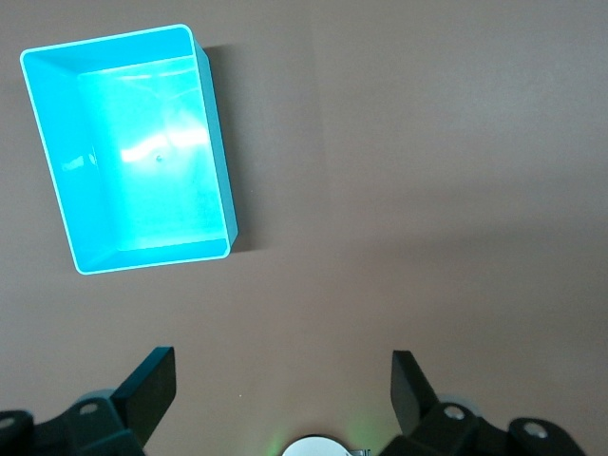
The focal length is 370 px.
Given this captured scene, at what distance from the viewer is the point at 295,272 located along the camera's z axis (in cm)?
64.6

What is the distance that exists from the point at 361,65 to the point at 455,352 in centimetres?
52.4

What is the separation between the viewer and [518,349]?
660mm

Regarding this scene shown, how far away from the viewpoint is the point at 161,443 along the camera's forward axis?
727 mm

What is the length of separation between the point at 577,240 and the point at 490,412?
35.2cm

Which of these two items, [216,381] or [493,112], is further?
[216,381]

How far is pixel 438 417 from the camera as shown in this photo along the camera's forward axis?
0.347 feet

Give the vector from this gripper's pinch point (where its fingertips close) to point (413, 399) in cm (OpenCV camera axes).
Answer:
(4.5, -0.9, -4.7)

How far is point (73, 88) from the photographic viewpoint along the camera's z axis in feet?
1.918

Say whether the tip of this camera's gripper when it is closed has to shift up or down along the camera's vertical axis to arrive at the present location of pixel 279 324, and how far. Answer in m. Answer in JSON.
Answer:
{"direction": "down", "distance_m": 0.105}

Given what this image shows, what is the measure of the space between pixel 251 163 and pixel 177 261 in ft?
0.647

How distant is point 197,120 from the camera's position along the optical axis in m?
0.601

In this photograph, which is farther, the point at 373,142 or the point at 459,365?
the point at 459,365

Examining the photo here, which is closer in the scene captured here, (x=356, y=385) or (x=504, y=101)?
(x=504, y=101)

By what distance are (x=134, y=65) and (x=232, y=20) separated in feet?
0.567

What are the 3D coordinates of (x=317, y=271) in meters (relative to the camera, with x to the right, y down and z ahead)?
(0.019, 0.068, 0.644)

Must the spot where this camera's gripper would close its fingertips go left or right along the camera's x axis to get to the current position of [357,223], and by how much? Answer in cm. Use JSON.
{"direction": "right", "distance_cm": 9.6}

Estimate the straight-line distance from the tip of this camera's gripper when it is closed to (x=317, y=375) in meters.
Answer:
0.561

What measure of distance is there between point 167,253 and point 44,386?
0.405 metres

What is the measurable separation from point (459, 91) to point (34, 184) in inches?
28.60

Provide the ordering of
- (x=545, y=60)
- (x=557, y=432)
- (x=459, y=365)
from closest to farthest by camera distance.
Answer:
1. (x=557, y=432)
2. (x=545, y=60)
3. (x=459, y=365)

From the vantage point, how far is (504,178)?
60.1 centimetres

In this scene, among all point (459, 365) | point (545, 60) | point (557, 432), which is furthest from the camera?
point (459, 365)

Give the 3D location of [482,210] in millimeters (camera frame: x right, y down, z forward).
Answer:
(293, -36, 613)

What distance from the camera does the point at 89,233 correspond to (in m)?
0.585

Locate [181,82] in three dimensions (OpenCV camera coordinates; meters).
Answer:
(-0.202, -0.242, 0.590)

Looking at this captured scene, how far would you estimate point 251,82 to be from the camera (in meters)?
0.585
